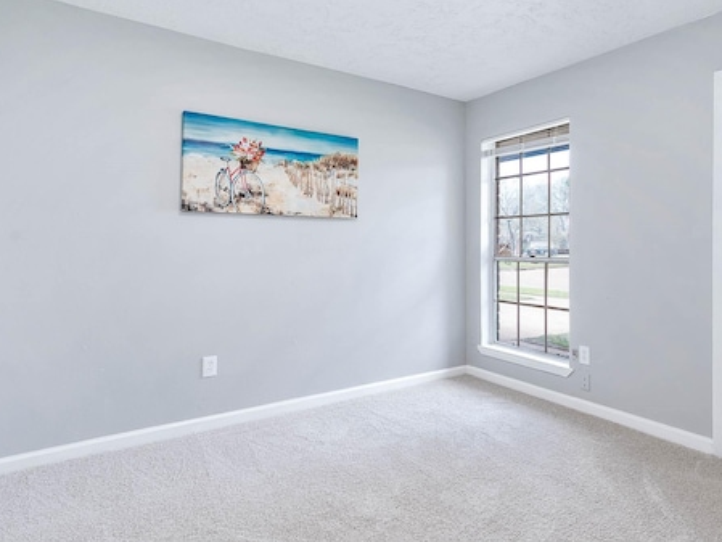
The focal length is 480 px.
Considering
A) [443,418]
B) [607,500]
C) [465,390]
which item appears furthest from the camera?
[465,390]

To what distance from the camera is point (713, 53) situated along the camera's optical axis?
2396mm

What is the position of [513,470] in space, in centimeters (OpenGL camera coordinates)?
(79, -102, -244)

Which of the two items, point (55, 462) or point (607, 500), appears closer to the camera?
point (607, 500)

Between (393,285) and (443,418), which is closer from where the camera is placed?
(443,418)

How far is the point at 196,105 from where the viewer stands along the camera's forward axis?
303 centimetres

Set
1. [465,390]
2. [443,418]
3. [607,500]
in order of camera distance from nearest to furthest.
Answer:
[607,500]
[443,418]
[465,390]

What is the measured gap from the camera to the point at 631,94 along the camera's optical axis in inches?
111

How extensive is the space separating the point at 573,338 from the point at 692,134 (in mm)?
1520

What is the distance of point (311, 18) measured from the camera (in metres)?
2.69

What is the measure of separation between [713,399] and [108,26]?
392 cm

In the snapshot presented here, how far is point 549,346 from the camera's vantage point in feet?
11.9

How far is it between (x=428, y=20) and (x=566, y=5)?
2.46 feet

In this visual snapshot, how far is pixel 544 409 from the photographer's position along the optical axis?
3282mm

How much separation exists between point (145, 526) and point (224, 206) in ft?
5.75

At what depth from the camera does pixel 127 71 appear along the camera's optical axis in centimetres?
284

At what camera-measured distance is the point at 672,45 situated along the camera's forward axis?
258 centimetres

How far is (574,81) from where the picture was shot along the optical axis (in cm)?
316

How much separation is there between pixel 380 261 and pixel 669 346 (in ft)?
6.72

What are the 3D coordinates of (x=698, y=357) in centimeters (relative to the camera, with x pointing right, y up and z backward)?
(191, -49, -256)

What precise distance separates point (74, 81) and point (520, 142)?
2.99m

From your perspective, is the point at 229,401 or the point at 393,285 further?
the point at 393,285

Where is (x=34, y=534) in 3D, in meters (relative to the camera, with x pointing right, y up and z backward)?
(-1.27, -1.04, -2.12)
